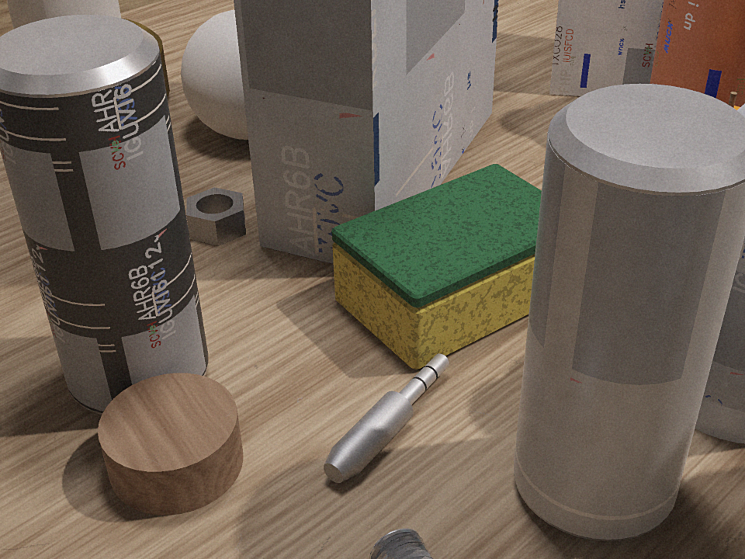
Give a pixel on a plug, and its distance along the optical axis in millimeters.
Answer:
[379, 425], 326 millimeters

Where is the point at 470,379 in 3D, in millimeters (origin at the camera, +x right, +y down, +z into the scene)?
(37, 38, 361)

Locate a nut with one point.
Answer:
[216,216]

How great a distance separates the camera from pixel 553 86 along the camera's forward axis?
0.547m

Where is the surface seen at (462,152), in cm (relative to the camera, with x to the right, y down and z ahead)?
(4.7, -6.6, 49.7)

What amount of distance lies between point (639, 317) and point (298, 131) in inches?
7.41

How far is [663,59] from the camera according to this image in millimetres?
478

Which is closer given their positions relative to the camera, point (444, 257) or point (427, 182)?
point (444, 257)

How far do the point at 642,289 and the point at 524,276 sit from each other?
0.137 metres

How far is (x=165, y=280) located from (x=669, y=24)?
11.39 inches

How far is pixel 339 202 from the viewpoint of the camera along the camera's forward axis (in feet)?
1.310

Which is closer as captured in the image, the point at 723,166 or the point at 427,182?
the point at 723,166

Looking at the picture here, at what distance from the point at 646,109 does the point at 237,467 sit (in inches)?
6.91

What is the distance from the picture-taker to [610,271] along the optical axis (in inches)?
9.34

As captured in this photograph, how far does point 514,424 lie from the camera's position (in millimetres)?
342

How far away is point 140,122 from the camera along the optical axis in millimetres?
285

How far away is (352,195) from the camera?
0.394 m

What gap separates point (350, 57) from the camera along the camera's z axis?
14.09 inches

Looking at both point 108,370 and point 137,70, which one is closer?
point 137,70
